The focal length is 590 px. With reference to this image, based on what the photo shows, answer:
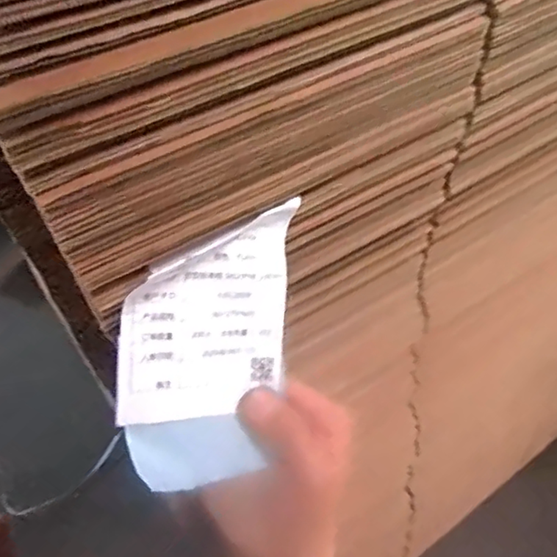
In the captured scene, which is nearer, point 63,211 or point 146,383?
point 63,211

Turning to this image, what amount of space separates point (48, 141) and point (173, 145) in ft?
0.19

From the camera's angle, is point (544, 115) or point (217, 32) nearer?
point (217, 32)

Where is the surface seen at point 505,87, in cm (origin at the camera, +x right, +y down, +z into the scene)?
(15.2, -12.7, 39.1)

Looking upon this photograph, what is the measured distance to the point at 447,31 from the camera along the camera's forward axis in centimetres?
33.0

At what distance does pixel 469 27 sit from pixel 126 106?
0.20m

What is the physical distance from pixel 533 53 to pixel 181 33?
0.24m

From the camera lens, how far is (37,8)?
0.23 metres

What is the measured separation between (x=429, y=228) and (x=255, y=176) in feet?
0.76

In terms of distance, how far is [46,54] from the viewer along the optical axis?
24.2cm

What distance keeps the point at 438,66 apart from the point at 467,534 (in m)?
1.74

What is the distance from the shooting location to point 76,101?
0.25 meters

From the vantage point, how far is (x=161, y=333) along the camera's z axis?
13.29 inches

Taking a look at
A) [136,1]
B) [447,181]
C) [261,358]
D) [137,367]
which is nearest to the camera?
[136,1]

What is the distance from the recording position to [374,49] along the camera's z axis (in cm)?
31.2

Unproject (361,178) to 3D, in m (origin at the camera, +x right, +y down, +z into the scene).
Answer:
(0.054, -0.064, 0.379)

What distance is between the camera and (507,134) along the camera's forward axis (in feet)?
1.46

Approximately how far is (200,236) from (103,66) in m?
0.11

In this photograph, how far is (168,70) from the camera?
0.876 feet

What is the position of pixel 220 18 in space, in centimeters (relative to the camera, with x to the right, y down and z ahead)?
(-2.7, -12.0, 27.0)

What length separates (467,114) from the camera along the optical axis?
390 mm

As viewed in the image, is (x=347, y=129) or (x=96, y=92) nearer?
(x=96, y=92)

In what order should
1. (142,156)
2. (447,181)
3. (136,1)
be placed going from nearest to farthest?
(136,1), (142,156), (447,181)
